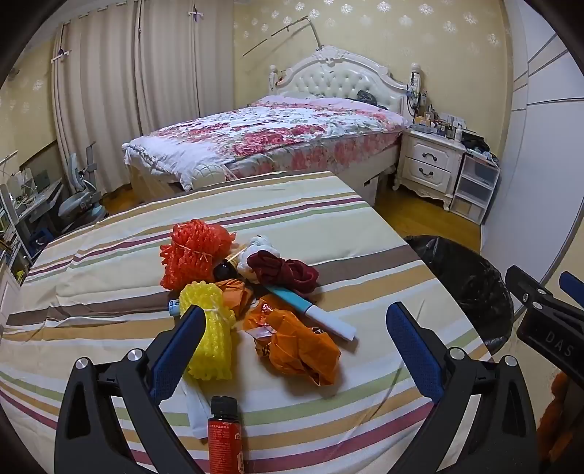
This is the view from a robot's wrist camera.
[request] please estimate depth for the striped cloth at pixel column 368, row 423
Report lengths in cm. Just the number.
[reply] 11.9
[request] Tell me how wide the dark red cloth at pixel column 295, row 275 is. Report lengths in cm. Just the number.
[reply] 2.4
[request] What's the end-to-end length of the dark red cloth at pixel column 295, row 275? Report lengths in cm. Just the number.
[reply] 6.7
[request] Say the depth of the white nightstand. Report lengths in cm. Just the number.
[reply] 142.7
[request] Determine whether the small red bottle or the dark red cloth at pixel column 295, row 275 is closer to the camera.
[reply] small red bottle
